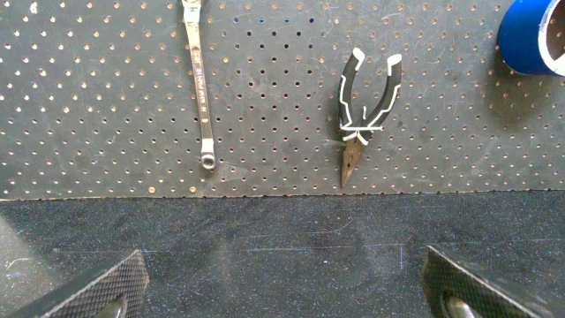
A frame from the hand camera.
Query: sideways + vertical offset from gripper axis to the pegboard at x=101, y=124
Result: 22.0cm left, then 3.7cm down
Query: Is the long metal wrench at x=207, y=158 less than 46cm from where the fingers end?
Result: Yes
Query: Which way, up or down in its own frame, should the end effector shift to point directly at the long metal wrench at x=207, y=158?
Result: Down
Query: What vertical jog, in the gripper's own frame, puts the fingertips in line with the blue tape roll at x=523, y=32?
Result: 6.2cm up
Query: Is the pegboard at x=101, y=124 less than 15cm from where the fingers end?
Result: No
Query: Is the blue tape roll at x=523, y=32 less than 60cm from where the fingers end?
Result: Yes
